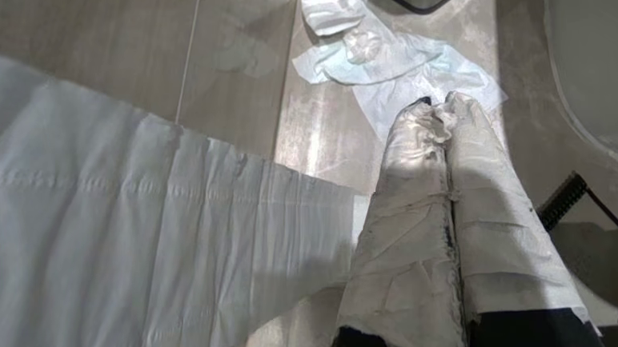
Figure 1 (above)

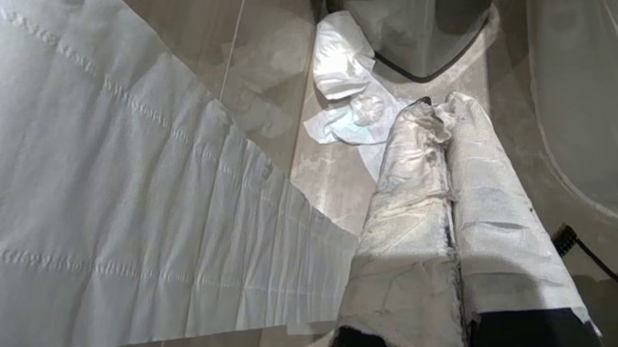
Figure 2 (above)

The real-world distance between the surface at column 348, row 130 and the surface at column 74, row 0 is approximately 626 millimeters.
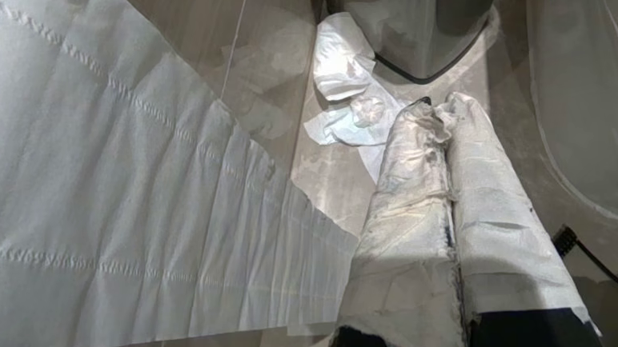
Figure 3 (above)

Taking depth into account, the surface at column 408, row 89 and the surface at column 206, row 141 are 576 millimeters apart.
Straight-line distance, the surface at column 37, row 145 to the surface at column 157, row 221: 71 millimeters.
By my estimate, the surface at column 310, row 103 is 787 millimeters from the camera.
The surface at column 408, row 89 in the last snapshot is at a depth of 778 millimeters.
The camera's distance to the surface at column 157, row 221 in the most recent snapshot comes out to 216 millimeters.
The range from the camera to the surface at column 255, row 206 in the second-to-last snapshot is 330 millimeters.
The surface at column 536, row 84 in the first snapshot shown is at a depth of 677 millimeters.
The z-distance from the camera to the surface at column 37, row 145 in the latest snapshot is 150 millimeters.
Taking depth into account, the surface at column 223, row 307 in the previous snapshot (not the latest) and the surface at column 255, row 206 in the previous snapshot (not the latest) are 63 millimeters apart.
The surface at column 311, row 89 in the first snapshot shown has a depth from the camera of 700 millimeters.
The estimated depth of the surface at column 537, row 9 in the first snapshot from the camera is 686 millimeters.
